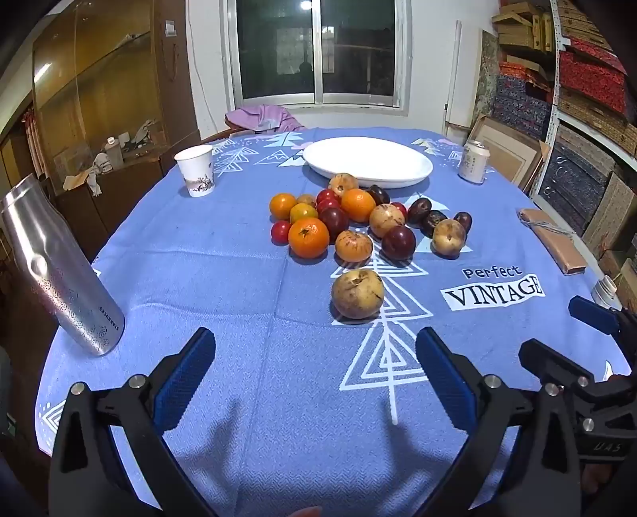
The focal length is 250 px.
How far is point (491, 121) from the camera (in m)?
1.081
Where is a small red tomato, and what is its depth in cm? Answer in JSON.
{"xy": [279, 230], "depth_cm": 29.0}
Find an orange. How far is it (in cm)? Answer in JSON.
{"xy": [308, 236], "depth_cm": 25.7}
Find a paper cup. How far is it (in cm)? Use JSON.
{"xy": [193, 160], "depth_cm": 35.8}
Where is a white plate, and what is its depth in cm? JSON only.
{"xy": [385, 164], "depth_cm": 47.8}
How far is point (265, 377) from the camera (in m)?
0.177
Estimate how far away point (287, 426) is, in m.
0.148
